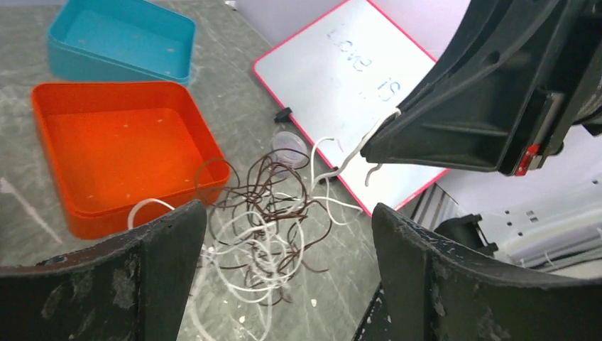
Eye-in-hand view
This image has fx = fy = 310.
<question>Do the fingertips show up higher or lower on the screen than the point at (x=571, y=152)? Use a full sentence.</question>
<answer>The fingertips are lower in the photo.</answer>
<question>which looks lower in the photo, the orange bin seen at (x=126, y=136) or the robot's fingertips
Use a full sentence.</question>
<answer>The robot's fingertips are lower in the photo.</answer>
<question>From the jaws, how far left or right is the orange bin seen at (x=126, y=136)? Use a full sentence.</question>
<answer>Seen from the wrist camera, the orange bin is offset from the fingertips by 0.241 m to the left.</answer>
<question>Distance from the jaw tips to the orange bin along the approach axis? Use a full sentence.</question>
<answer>Along where the gripper points, the separation between its tips and the orange bin is 0.227 m.</answer>
